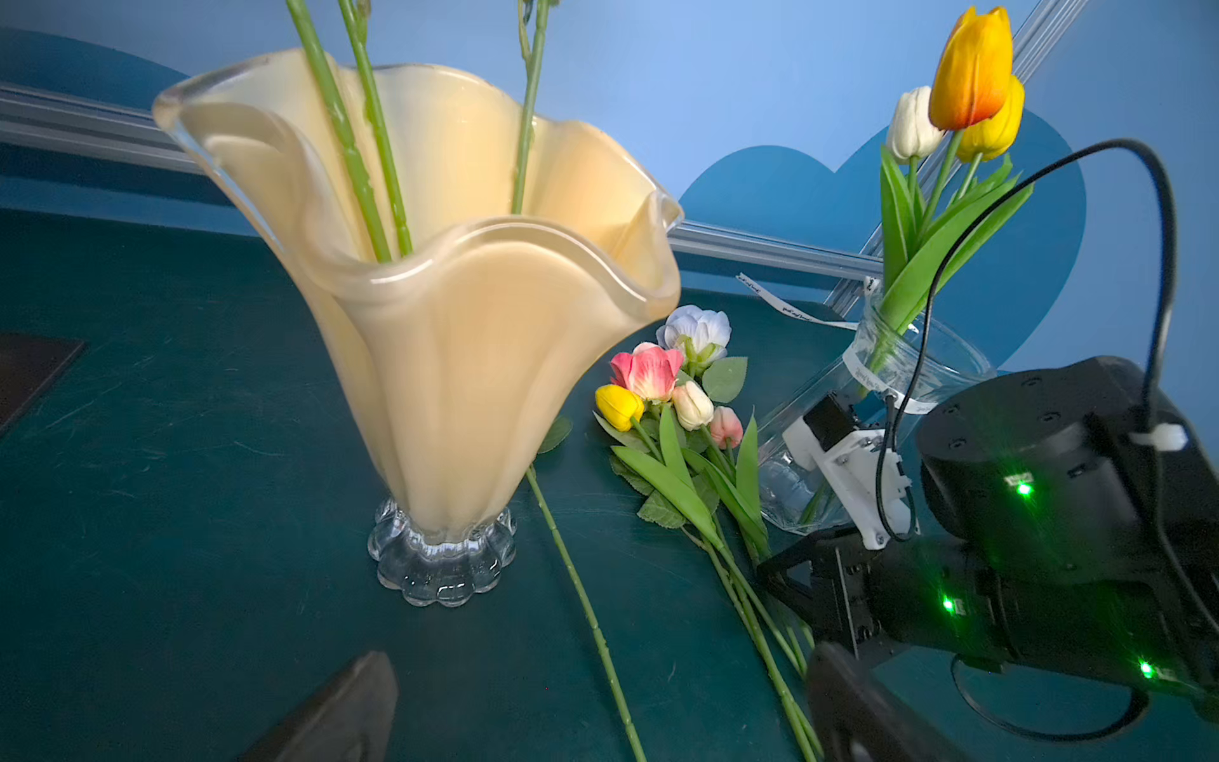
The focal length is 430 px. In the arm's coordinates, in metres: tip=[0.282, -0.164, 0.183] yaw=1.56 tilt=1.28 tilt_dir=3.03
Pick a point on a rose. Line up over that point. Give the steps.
Rose: at (645, 371)
Going straight down, the gripper lands: below the picture
Error right in the picture ≈ 0.082 m
Error up in the picture ≈ 0.263 m
Picture right, in the arm's axes = (cos(yaw), sin(yaw)) = (cos(1.56), sin(1.56)) = (0.011, 1.000)
Picture up, in the arm's axes = (-sin(yaw), cos(yaw)) = (-1.000, 0.011)
Move = error right · picture right + error up · picture up = 0.082 · (0.011, 1.000) + 0.263 · (-1.000, 0.011) = (-0.262, 0.085) m
Goal = tip + move = (0.282, -0.164) + (-0.262, 0.085) = (0.020, -0.079) m
Distance to move = √((-0.262)² + 0.085²) = 0.275 m
Lined up before moving (within 0.02 m)? 0.275 ≥ 0.02, so no
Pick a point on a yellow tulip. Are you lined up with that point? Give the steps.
Yellow tulip: at (971, 86)
Going straight down, the gripper lands: below the picture
Error right in the picture ≈ 0.148 m
Error up in the picture ≈ 0.211 m
Picture right, in the arm's axes = (cos(yaw), sin(yaw)) = (cos(1.56), sin(1.56)) = (0.011, 1.000)
Picture up, in the arm's axes = (-sin(yaw), cos(yaw)) = (-1.000, 0.011)
Move = error right · picture right + error up · picture up = 0.148 · (0.011, 1.000) + 0.211 · (-1.000, 0.011) = (-0.209, 0.150) m
Goal = tip + move = (0.282, -0.164) + (-0.209, 0.150) = (0.073, -0.014) m
Distance to move = √((-0.209)² + 0.150²) = 0.257 m
Lined up (within 0.02 m)? 0.257 ≥ 0.02, so no
